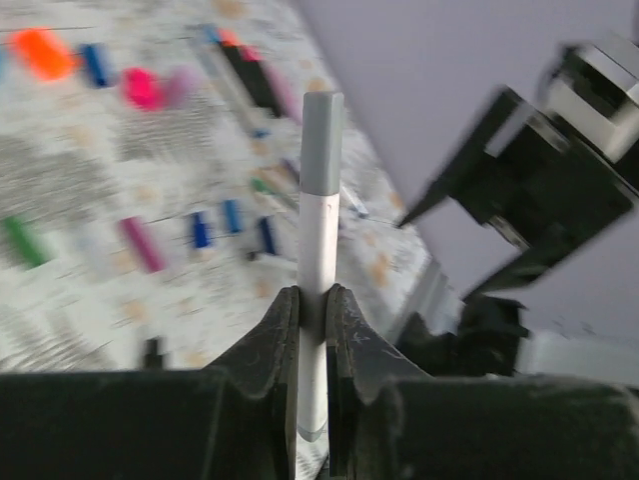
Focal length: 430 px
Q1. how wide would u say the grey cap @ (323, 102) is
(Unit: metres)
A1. 0.011m

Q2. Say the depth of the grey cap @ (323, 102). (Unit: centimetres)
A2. 11.2cm

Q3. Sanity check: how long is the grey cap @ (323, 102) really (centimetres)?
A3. 2.7cm

